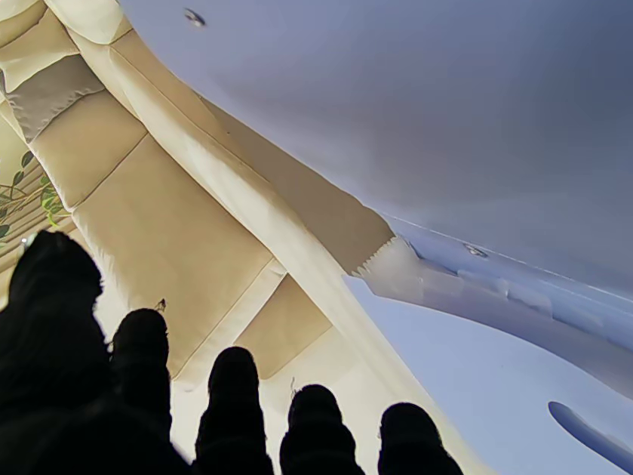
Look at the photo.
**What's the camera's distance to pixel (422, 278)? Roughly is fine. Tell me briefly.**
About 11 in from the camera.

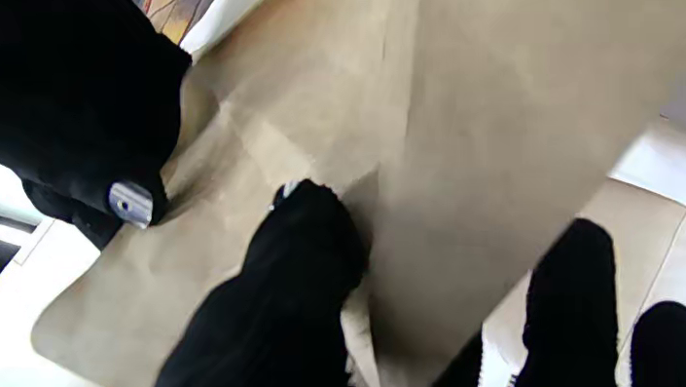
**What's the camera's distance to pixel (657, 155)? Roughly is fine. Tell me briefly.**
About 19 in from the camera.

